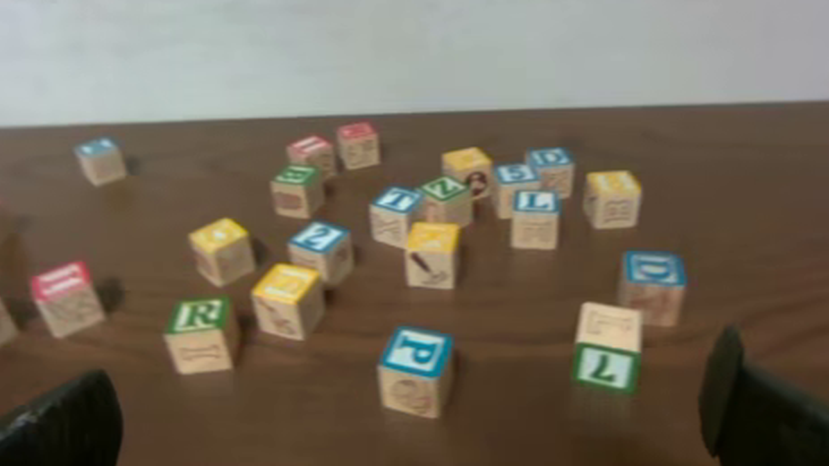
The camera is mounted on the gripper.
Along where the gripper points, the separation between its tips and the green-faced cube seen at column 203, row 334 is 18.3 centimeters.
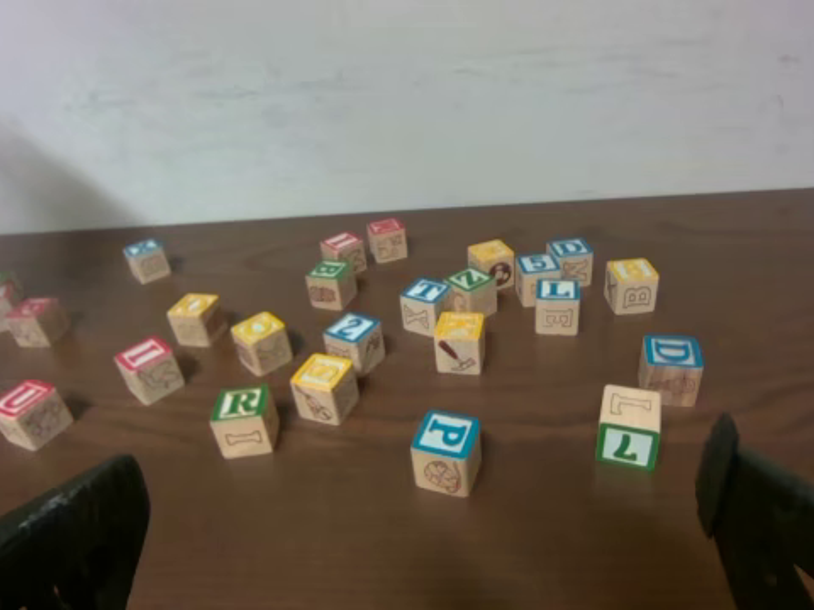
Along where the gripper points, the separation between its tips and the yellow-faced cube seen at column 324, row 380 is 21.1 centimeters.
